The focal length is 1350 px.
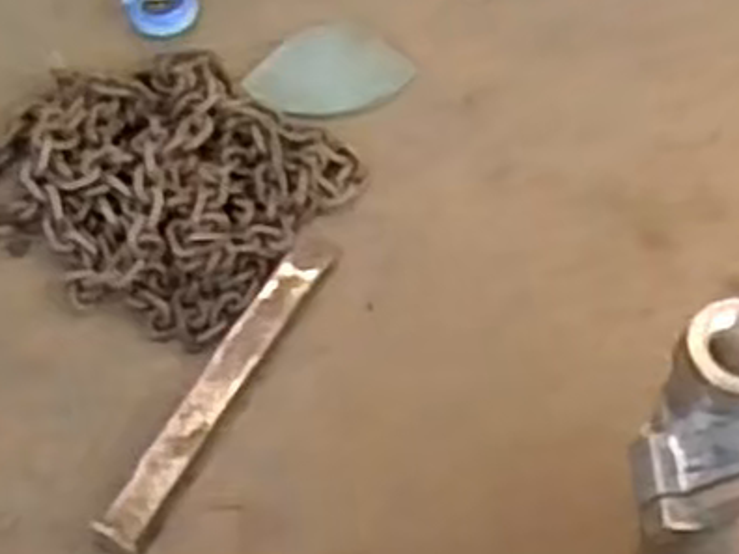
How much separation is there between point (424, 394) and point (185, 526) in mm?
162

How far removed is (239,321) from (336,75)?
0.628ft

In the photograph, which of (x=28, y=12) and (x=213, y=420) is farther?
(x=28, y=12)

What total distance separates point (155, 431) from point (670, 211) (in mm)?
344

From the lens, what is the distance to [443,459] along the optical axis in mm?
791

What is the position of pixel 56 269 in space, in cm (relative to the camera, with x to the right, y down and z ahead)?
(-19.3, -0.5, 82.0)

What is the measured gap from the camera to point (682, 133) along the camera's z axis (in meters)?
0.88

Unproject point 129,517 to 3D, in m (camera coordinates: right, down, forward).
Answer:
(-0.134, 0.135, 0.743)

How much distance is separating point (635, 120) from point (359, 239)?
0.629 feet

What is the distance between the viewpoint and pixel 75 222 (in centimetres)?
82.1

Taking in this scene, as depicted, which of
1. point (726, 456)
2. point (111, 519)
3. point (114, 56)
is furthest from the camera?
point (114, 56)

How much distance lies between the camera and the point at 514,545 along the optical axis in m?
0.77

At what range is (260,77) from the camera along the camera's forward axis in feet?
2.94

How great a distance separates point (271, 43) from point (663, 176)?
283 mm

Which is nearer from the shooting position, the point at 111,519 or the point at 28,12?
the point at 111,519

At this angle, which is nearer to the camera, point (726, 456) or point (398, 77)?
point (726, 456)

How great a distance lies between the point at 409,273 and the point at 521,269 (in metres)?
0.07

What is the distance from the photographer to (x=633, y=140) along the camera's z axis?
0.87 meters

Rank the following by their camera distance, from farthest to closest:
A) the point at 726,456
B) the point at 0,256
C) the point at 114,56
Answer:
the point at 114,56
the point at 0,256
the point at 726,456

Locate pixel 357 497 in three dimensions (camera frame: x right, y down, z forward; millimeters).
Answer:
(-7, 126, 773)

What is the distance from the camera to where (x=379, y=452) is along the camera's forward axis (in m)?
0.79

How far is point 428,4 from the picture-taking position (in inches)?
36.51

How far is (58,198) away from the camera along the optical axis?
824 millimetres
